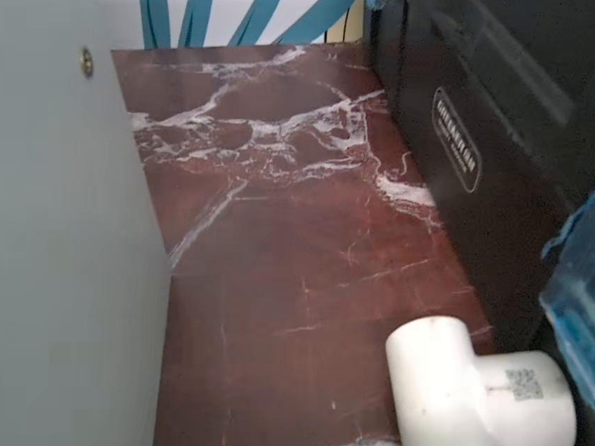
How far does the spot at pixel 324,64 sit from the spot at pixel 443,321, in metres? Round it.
About 0.27 m
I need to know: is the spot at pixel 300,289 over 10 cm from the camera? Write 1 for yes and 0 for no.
1
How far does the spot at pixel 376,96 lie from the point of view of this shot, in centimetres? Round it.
About 36 cm
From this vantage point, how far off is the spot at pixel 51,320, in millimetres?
About 112 mm
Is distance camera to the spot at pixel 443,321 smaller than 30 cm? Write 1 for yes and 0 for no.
1
